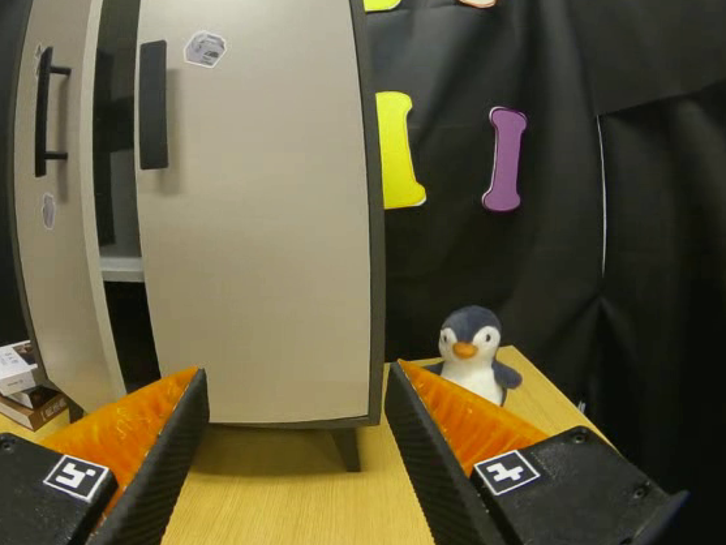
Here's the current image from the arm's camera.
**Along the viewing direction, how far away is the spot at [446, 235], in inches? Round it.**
42 inches

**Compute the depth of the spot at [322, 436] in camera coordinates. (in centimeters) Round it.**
65 centimeters

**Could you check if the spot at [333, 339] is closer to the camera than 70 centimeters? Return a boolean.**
true

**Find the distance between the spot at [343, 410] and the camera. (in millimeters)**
457 millimeters

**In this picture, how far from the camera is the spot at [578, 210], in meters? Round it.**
1.15 meters

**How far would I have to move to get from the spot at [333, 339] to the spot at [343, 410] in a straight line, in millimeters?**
103 millimeters

